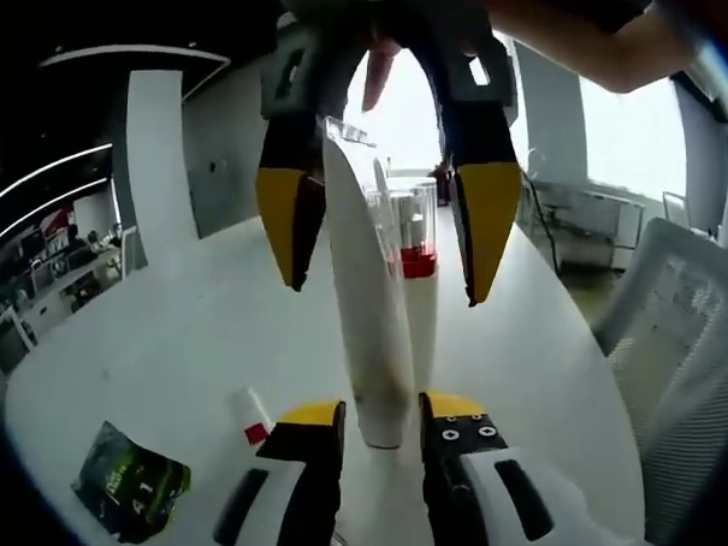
Q1. The spot at pixel <305, 95> — depth?
Options: 79 cm | 17 cm | 8 cm | 37 cm
A1. 8 cm

Q2. Tell me how far into the scene the spot at pixel <242, 83> sits, measured from the camera.
Options: 108 cm | 215 cm | 54 cm
A2. 215 cm

Q3. Which is further off, the spot at pixel <556, 256> or the spot at pixel <213, 159>?
Options: the spot at pixel <556, 256> | the spot at pixel <213, 159>
A3. the spot at pixel <213, 159>

Q4. What distance separates the spot at pixel <242, 83> from the spot at pixel <537, 343>?
Options: 2113 cm | 345 cm | 1155 cm | 631 cm
A4. 345 cm

Q5. Let me know the depth of the spot at pixel <401, 345>.
Options: 15 cm | 9 cm
A5. 9 cm

Q6. What's the camera's distance to the spot at pixel <397, 159>?
Options: 37 cm | 68 cm | 221 cm | 122 cm
A6. 221 cm

Q7. Checking: how far is the spot at pixel <537, 343> from my camera right now?
Options: 98 cm | 60 cm | 22 cm | 36 cm
A7. 22 cm

